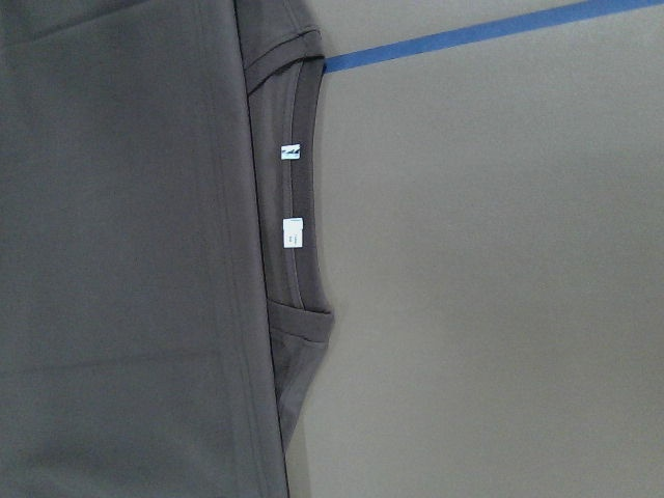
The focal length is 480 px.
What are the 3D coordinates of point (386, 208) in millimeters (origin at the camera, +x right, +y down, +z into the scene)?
(33, -24, 296)

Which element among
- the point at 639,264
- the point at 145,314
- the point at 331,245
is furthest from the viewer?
the point at 145,314

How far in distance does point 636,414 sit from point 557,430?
0.129 ft

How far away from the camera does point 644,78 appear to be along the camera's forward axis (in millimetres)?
252

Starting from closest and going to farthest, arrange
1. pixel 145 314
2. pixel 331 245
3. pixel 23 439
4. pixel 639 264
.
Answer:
pixel 639 264 → pixel 331 245 → pixel 145 314 → pixel 23 439

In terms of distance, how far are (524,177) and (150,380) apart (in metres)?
0.28

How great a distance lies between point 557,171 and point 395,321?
125 mm

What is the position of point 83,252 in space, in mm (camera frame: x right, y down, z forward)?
(-193, 4, 371)

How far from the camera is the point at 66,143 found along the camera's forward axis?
38.2cm

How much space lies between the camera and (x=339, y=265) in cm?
30.3

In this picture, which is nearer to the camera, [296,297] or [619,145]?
[619,145]

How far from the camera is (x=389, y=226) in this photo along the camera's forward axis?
11.59 inches

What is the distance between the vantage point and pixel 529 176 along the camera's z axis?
0.27 meters

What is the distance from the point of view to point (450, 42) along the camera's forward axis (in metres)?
0.29

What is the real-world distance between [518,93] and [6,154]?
40.3 centimetres

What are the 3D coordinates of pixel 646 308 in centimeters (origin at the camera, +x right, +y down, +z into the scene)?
(16.3, 3.2, 24.8)

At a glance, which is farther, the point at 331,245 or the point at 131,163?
the point at 131,163

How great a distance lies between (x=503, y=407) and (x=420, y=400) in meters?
0.05

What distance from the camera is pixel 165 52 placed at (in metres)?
0.35

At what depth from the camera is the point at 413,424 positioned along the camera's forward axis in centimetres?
28.4

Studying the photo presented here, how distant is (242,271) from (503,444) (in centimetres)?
19.0

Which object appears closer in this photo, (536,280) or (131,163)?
(536,280)

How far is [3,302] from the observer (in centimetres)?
39.7
